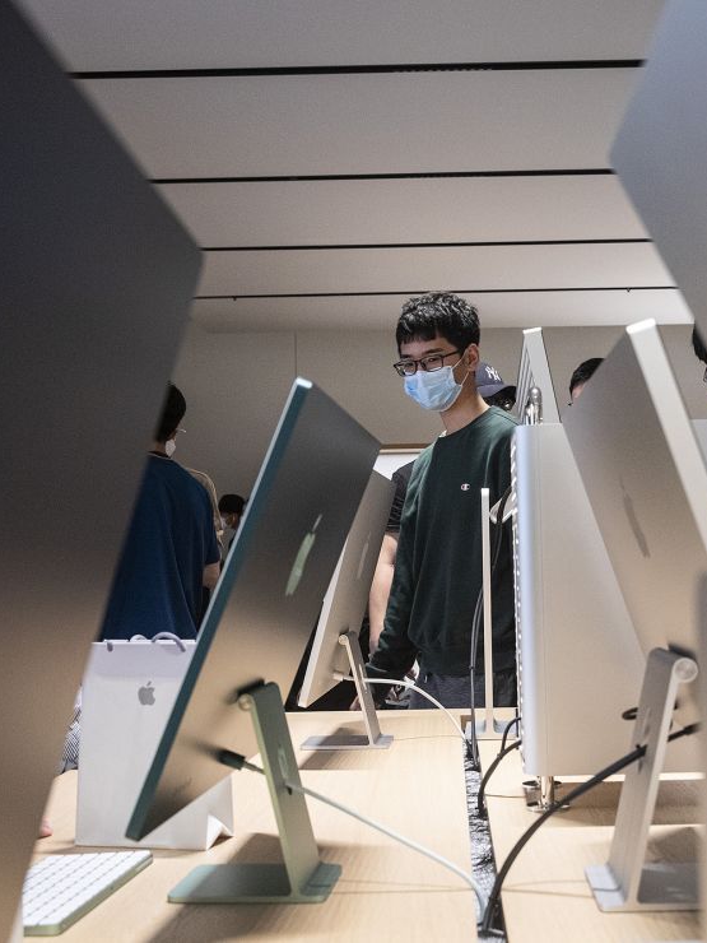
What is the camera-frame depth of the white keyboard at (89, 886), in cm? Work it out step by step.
Edge pixels: (28, 873), (150, 864)
Real size parallel to the image plane ≈ 11.6 cm
Size in pixels = √((150 − 28)² + (873 − 864)²) = 122 px
Focal length ≈ 1010 px
Distance = focal length × real size ÷ size in pixels = 1010 × 11.6 ÷ 122 = 96.0 cm
